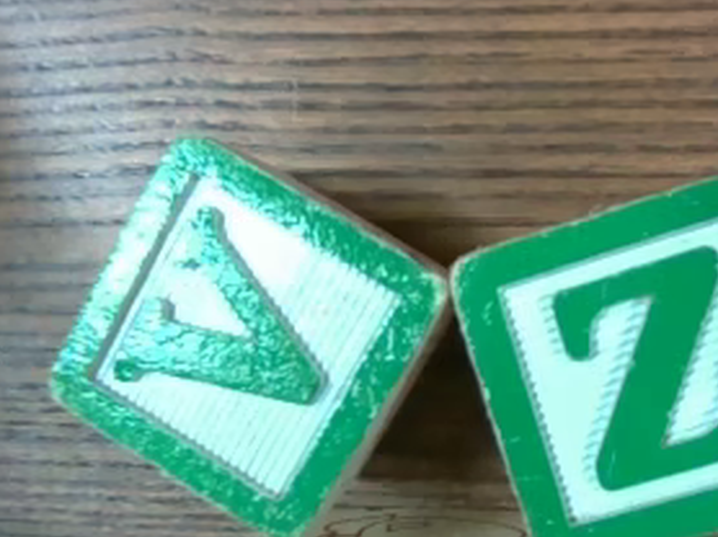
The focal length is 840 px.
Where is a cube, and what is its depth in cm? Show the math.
Position in the image: (644, 316)
Opposite edges: (614, 210), (709, 532)
Apparent size = √((709 − 614)² + (532 − 210)²) = 336 px
Real size ≈ 3.0 cm
Distance = focal length × real size / apparent size = 840 × 3.0 / 336 = 7.5 cm
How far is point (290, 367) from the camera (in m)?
0.080
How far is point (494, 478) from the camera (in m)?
0.109
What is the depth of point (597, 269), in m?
0.075
